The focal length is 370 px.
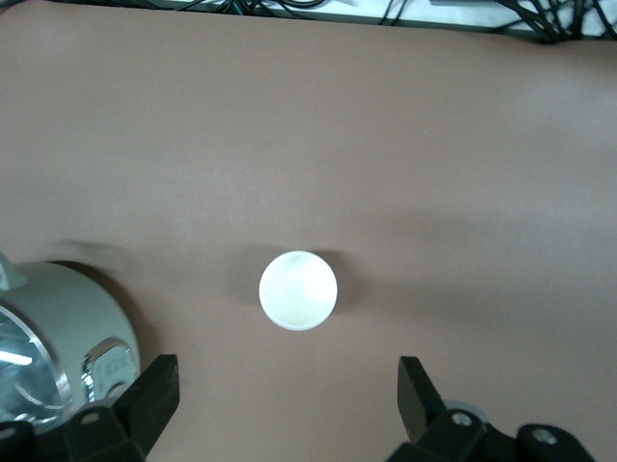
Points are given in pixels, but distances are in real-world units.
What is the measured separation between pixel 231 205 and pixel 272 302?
140 mm

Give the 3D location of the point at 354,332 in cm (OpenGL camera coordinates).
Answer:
(5.1, -11.7, -44.9)

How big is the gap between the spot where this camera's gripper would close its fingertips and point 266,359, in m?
0.31

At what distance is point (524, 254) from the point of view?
42.9cm

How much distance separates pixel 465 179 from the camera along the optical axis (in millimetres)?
429

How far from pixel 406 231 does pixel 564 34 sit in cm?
27.7

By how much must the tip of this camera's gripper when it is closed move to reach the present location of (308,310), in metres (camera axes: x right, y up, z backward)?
(0.008, -0.013, -0.212)

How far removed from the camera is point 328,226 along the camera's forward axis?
443mm

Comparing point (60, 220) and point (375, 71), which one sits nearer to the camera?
point (375, 71)

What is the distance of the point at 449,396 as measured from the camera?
445 millimetres

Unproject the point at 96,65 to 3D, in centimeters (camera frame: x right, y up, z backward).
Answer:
(-26.1, 20.6, -44.9)

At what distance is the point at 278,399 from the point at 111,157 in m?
0.36

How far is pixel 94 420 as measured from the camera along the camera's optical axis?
104mm

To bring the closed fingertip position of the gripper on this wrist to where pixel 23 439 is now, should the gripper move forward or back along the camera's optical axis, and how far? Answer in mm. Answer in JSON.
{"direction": "back", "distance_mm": 68}

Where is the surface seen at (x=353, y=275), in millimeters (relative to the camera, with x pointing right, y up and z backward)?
(50, -48, -445)

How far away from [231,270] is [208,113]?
191 millimetres

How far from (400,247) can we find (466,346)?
0.464 feet

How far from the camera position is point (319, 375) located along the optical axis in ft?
1.49

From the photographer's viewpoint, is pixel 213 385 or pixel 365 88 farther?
pixel 213 385

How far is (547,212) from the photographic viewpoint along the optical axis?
425 millimetres

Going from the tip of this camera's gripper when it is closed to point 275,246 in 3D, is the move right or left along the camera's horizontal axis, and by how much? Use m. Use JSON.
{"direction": "left", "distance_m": 0.033}

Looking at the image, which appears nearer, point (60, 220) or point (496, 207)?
point (496, 207)

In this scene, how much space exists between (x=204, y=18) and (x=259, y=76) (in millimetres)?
95

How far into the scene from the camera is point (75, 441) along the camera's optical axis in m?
0.10

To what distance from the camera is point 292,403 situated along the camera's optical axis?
459 millimetres
